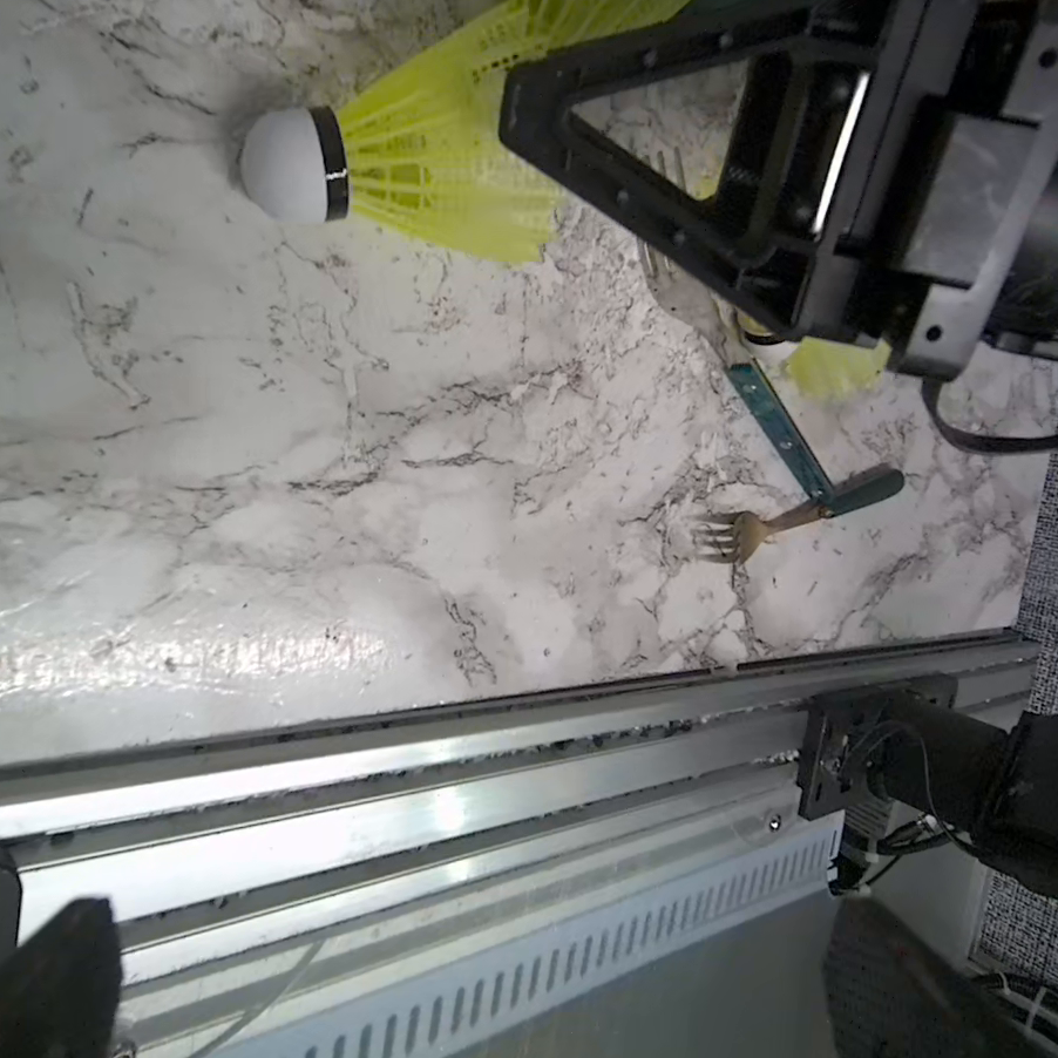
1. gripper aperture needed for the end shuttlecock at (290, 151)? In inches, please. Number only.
1.1
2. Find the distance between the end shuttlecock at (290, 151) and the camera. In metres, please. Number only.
0.197
